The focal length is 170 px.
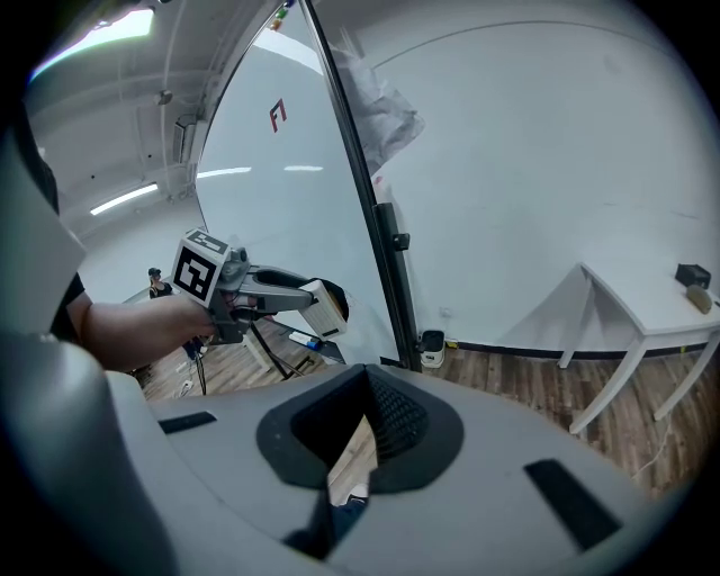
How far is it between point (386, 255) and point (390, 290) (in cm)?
6.1

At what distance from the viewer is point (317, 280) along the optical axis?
10.45 inches

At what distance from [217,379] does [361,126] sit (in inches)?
104.87

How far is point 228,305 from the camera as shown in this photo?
20.0 cm

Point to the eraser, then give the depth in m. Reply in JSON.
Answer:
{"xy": [324, 308], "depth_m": 0.270}

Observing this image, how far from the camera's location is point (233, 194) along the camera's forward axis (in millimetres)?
444

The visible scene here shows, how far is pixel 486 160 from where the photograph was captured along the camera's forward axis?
67.1cm

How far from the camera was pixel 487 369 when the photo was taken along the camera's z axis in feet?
3.379

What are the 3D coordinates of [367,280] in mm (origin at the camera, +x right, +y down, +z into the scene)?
(7, -6, 300)

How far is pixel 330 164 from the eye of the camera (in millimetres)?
231

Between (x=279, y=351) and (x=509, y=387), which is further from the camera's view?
(x=279, y=351)

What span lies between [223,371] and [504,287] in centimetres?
302.3

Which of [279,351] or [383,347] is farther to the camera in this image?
[279,351]

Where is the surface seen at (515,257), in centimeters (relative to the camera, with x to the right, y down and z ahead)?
(90.7, -16.2, 80.4)

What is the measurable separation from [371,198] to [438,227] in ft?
3.095

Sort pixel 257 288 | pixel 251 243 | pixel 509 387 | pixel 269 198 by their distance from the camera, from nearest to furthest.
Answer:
1. pixel 257 288
2. pixel 269 198
3. pixel 251 243
4. pixel 509 387

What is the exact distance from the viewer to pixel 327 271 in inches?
13.65

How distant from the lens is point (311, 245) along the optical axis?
1.116 ft
